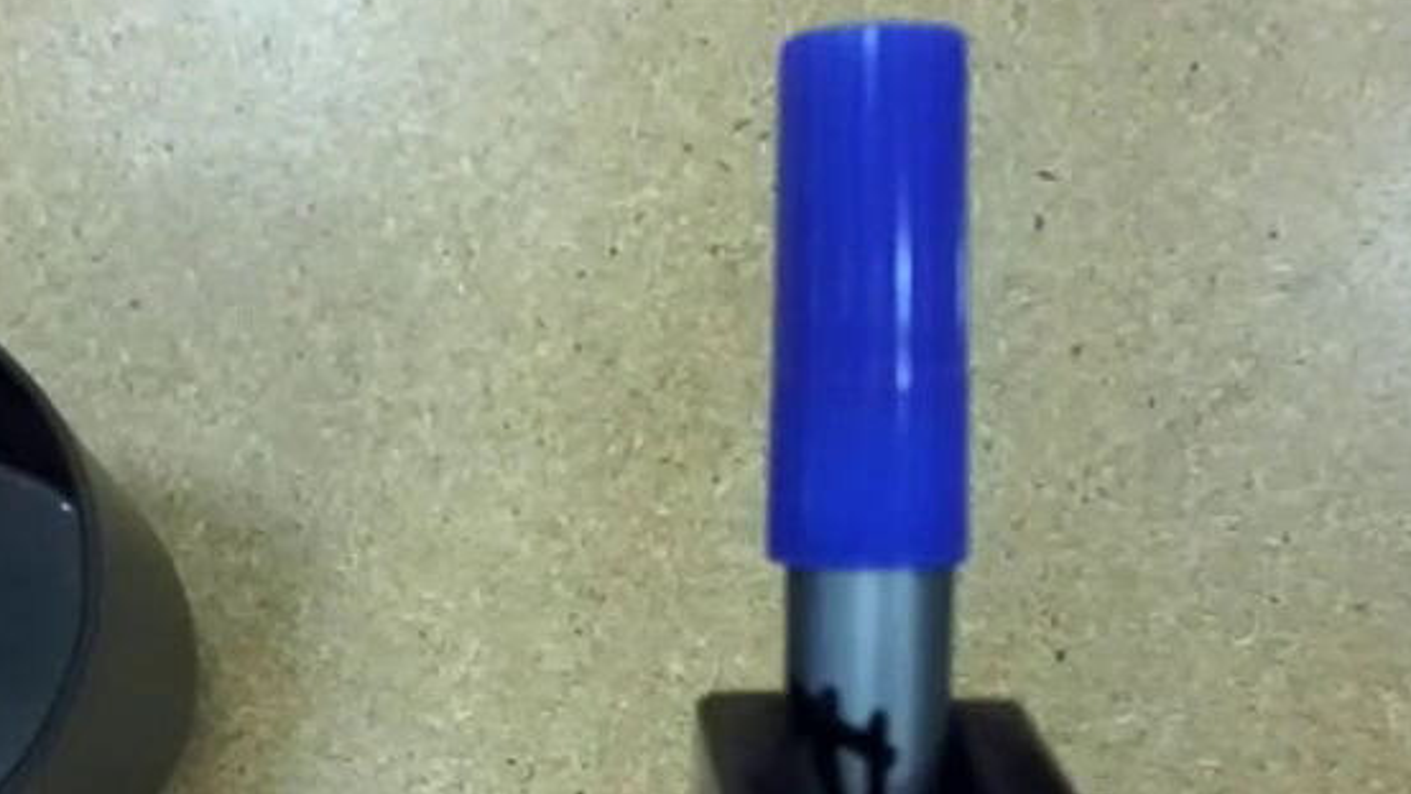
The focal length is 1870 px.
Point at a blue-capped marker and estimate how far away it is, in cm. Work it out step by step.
Location: (876, 77)
Endpoints: (769, 523), (965, 523)
Size in pixels = 965 − 769 = 196 px
Physical size ≈ 1.7 cm
Depth = focal length × physical size ÷ size in pixels = 1870 × 1.7 ÷ 196 = 16.2 cm
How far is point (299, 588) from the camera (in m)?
0.34
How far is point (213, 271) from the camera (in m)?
0.35
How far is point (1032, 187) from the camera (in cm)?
35.3
